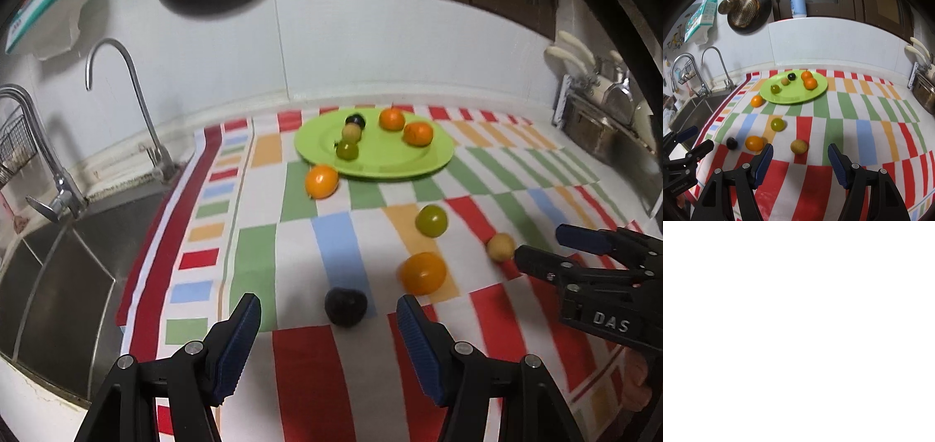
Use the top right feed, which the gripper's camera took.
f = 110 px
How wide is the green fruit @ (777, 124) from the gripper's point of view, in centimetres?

around 2.9 cm

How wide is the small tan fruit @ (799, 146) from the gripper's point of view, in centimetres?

around 2.7 cm

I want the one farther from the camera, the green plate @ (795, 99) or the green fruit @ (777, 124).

the green plate

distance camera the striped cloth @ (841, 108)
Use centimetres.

around 24.7 cm

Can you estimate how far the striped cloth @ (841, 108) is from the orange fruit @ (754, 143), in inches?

around 8.3 in

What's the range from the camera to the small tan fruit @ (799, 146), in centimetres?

around 16.5 cm

